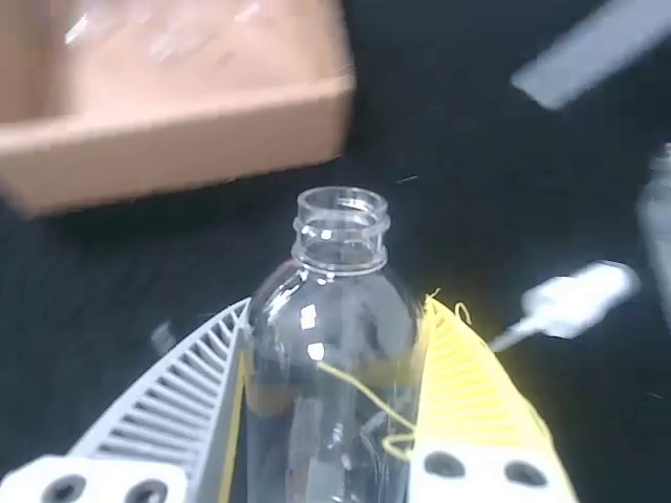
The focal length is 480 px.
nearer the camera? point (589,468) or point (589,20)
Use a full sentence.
Comparing point (589,468) and point (589,20), the smaller distance from the camera belongs to point (589,468).
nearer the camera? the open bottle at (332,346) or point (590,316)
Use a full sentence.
Comparing the open bottle at (332,346) and point (590,316), the smaller distance from the camera belongs to the open bottle at (332,346).
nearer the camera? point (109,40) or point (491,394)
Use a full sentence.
Comparing point (109,40) and point (491,394), the smaller distance from the camera belongs to point (491,394).
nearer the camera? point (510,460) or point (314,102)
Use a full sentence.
Comparing point (510,460) and point (314,102), the smaller distance from the camera belongs to point (510,460).
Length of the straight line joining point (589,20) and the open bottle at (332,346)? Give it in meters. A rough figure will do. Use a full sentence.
Measured point to point, point (589,20) and the open bottle at (332,346) are 0.33 meters apart.
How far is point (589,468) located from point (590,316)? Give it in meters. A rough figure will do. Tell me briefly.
Point (589,468) and point (590,316) are 0.07 meters apart.
